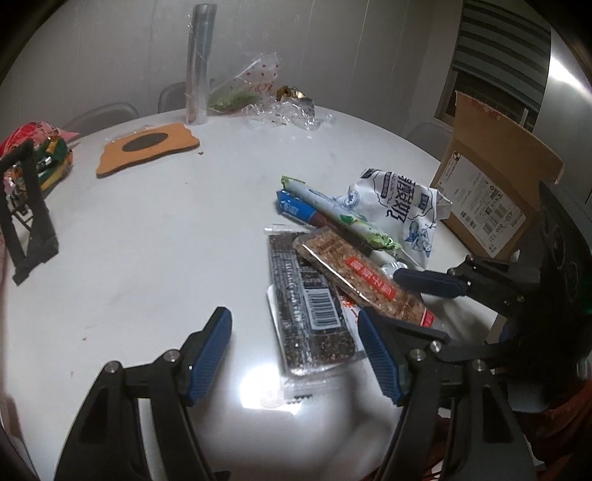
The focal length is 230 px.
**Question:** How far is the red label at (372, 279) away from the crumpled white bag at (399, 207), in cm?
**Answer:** Best guess: 8.1 centimeters.

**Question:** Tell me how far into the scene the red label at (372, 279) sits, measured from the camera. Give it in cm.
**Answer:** I'd say 15.8 centimeters.

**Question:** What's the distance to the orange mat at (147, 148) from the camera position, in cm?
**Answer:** Its depth is about 29.5 centimeters.

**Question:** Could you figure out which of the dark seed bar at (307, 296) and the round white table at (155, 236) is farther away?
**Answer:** Looks like the round white table.

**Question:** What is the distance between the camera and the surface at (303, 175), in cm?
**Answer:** The surface at (303, 175) sits about 29.0 centimeters away.

